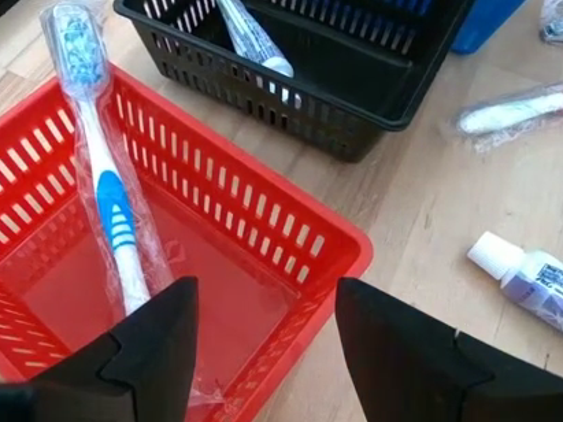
**checking depth order, the point at 181,177 or the point at 208,417 nearer the camera? Use a full sentence.**
Of the point at 181,177 and the point at 208,417, the one in front from the camera's view is the point at 208,417.

**What's the camera's distance to the point at 529,293, in m? Round it. Use a full sentence.**
The picture puts the point at 529,293 at a depth of 0.20 meters.

**At what distance from the camera does the point at 169,184 appear, in m? Round it. Use a full sentence.**
The depth of the point at 169,184 is 0.21 meters.

**Hey, which is nearer the camera, the point at 300,125 or the point at 451,350? Use a full sentence.**
Looking at the point at 300,125 and the point at 451,350, what sits nearer the lens is the point at 451,350.

